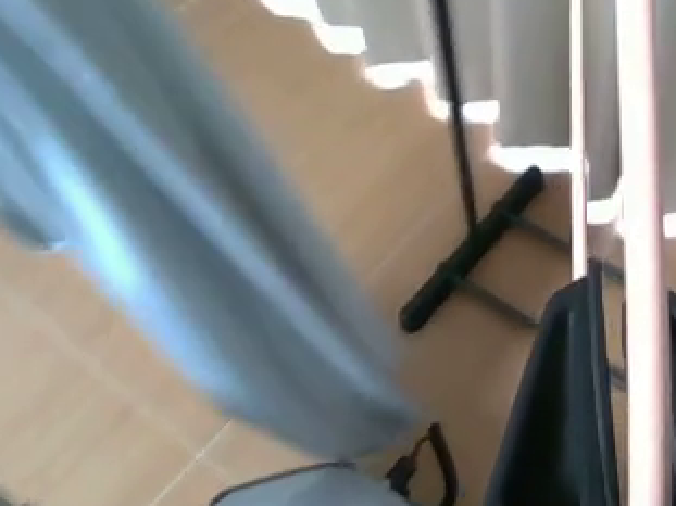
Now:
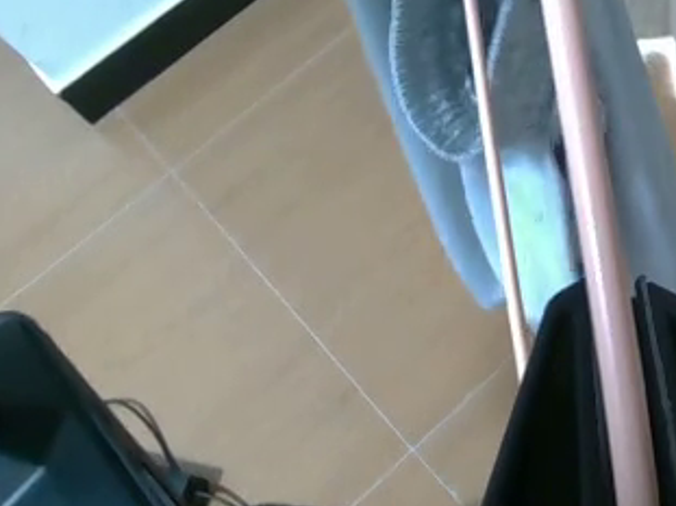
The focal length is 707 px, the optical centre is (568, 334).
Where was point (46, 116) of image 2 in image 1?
out of view
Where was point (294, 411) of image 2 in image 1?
[69, 435]
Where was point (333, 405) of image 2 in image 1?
[112, 423]
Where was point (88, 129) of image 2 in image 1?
out of view
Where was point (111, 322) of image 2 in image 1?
out of view
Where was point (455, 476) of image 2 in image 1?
[244, 472]
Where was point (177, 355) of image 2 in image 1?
out of view
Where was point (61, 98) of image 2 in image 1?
out of view
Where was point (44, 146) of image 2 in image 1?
out of view
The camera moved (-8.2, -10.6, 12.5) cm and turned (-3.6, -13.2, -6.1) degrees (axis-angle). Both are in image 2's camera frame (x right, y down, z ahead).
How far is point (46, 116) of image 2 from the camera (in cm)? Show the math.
Same point in image 1: out of view, so can't triangulate
Depth by eye ≈ 143.3 cm
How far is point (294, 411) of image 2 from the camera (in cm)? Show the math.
Same point in image 1: (69, 435)
Lens distortion: too large to triangulate
Depth by eye ≈ 108.7 cm
